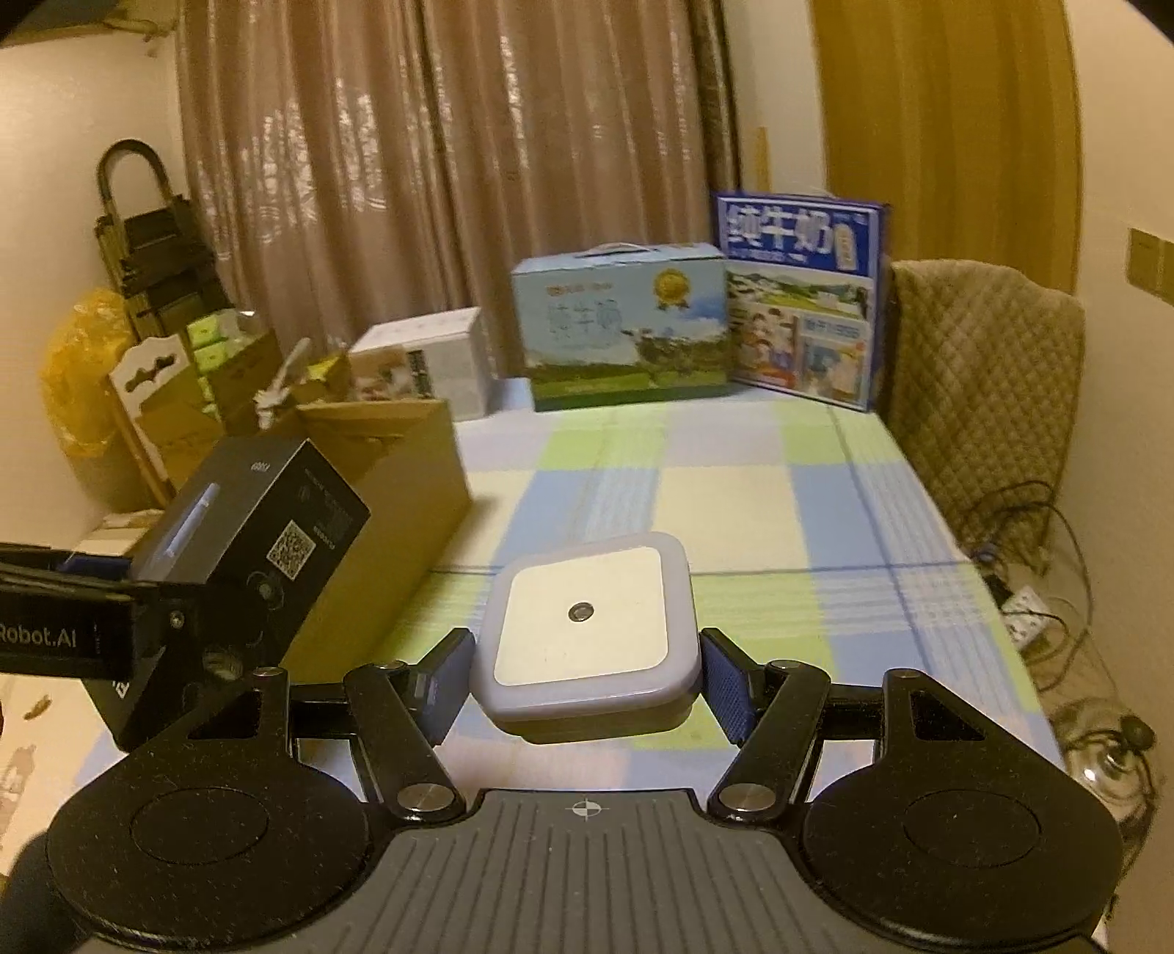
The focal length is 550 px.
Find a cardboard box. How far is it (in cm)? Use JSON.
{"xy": [617, 323], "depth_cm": 68.8}
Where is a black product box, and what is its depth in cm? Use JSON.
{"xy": [263, 521], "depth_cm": 15.8}
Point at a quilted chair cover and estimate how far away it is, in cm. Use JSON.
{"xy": [980, 412], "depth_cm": 71.1}
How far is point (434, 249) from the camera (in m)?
1.511
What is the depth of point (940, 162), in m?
0.569
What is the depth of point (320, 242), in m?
1.532
